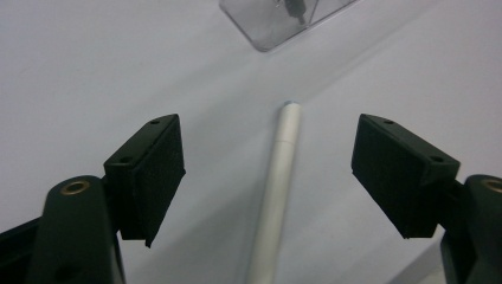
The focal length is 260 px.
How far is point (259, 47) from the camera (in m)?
0.180
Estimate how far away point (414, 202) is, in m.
0.075
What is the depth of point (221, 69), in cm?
17.8
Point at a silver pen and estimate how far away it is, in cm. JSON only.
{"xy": [278, 182], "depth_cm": 14.3}
